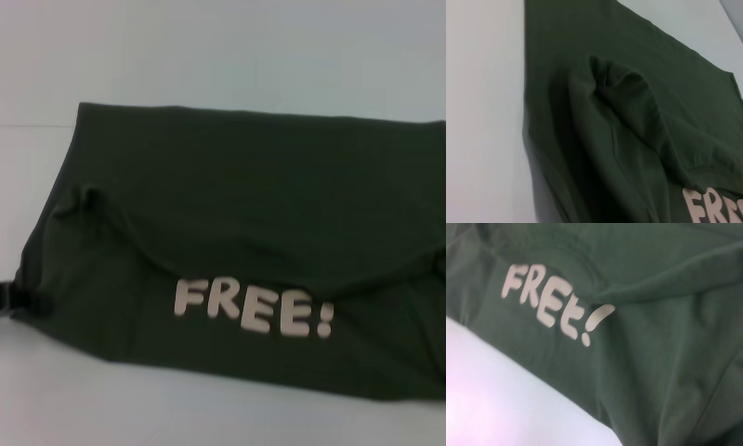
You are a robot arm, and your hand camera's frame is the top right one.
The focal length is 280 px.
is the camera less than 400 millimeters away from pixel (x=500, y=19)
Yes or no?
yes
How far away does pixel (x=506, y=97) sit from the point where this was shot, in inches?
8.8 inches
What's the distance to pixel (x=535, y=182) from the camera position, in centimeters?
20.2 centimeters
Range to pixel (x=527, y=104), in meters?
0.232 meters
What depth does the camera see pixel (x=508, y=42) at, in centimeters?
25.4 centimeters
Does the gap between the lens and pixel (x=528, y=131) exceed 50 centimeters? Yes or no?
no
